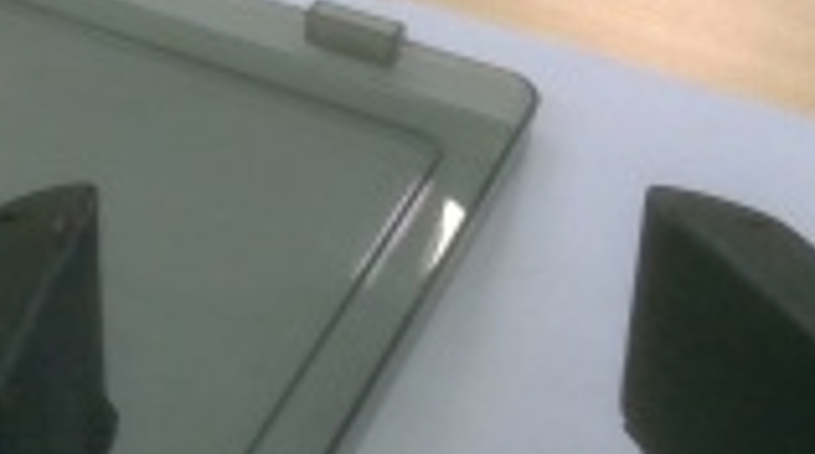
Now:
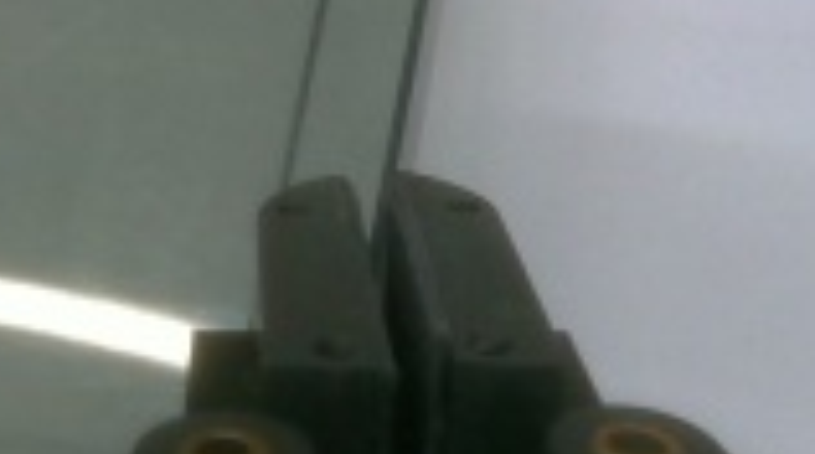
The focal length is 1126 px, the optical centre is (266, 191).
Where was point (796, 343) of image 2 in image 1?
out of view
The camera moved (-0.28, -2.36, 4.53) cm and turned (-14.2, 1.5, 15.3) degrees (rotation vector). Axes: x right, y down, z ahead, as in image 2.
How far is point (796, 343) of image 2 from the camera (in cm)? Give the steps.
In image 1: out of view, so can't triangulate
Depth ≈ 13.3 cm
